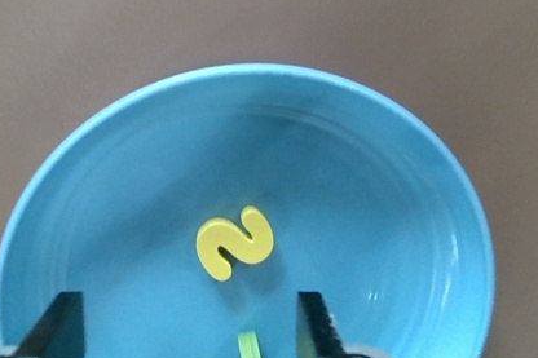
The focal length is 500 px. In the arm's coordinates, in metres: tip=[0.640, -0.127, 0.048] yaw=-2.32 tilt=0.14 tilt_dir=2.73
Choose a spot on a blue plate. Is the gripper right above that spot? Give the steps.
Blue plate: at (127, 182)
Going straight down, the gripper lands at: (191, 248)
Offset right in the image ≈ -0.024 m
Offset up in the image ≈ 0.031 m
Image right, in the arm's axes = (cos(yaw), sin(yaw)) = (cos(-2.32), sin(-2.32)) = (-0.681, -0.732)
Image up, in the arm's axes = (-sin(yaw), cos(yaw)) = (0.732, -0.681)
Move = offset right × image right + offset up × image up = -0.024 × (-0.681, -0.732) + 0.031 × (0.732, -0.681) = (0.039, -0.004) m
New position = tip + move = (0.640, -0.127) + (0.039, -0.004) = (0.679, -0.131) m
Distance to move = √(0.039² + (-0.004)²) = 0.039 m
Lined up (within 0.02 m)? 0.039 ≥ 0.02, so no
